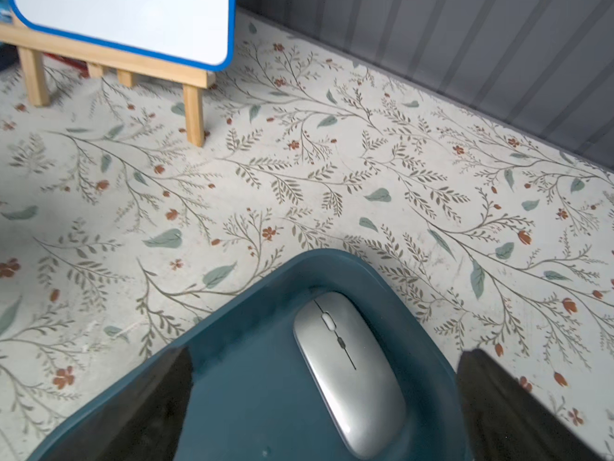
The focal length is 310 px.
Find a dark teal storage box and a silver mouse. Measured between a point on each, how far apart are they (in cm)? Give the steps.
Dark teal storage box: pixel (242, 395), depth ≈ 23.7 cm
Silver mouse: pixel (350, 372), depth ≈ 23.7 cm
Gap in the image plane ≈ 8.3 cm
Depth gap = 23.7 − 23.7 = 0.0 cm
Distance = √(gap in the image plane² + depth gap²) = √(8.3² + 0.0²) = 8.3 cm
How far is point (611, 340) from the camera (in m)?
0.31
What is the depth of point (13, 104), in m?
0.35
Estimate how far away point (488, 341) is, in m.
0.29
